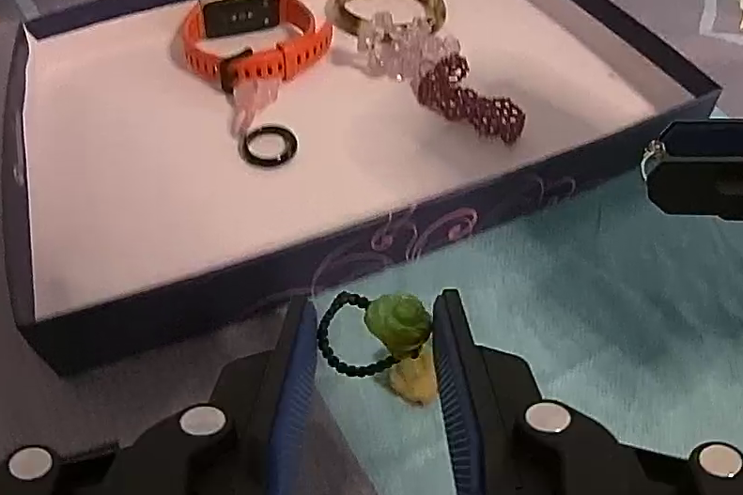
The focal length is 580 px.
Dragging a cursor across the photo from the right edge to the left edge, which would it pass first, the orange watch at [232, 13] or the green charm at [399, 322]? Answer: The green charm.
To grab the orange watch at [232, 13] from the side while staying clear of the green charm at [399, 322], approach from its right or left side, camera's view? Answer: Left.
